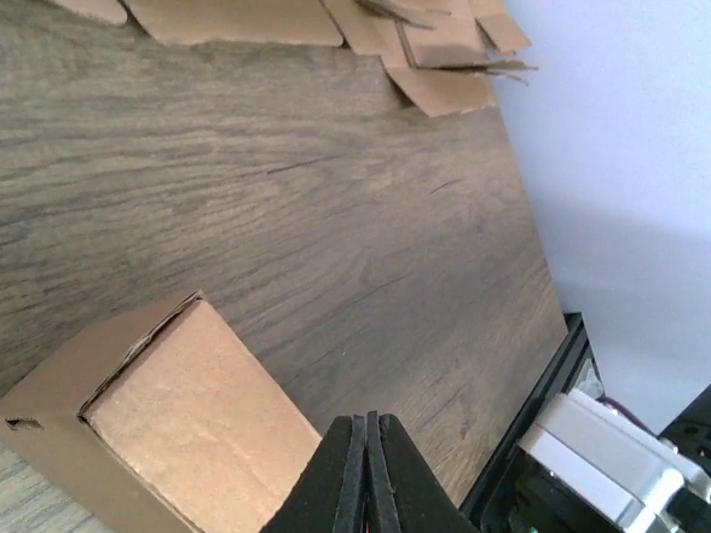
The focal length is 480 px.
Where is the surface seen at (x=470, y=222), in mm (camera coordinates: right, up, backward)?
(121, 46, -495)

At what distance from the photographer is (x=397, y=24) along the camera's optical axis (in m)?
0.449

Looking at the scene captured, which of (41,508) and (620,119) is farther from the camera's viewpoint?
(620,119)

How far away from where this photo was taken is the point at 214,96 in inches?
11.14

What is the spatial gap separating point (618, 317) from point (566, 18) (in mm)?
408

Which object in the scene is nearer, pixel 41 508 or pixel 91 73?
pixel 41 508

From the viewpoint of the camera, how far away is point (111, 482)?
0.472 ft

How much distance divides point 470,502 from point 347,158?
11.90 inches

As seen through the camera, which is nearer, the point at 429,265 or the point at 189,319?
the point at 189,319

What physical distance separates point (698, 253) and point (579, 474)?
1.909 feet

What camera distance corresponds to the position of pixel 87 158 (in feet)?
0.728

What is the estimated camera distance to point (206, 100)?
0.911ft

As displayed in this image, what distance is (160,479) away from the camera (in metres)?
0.130

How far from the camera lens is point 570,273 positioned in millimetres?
683

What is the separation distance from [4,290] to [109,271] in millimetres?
41

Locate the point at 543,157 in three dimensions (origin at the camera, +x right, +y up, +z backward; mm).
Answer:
(262, 151, -654)

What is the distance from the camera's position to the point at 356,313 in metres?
0.339

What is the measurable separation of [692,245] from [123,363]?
67.0cm

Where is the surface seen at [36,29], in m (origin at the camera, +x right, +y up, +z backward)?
(-0.145, 0.108, -0.216)

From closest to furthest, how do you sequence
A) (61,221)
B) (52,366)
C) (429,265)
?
(52,366) < (61,221) < (429,265)

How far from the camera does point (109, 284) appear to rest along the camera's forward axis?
21.9 cm

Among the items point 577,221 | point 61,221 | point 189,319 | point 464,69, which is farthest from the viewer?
point 577,221

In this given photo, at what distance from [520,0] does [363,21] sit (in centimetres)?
32.9
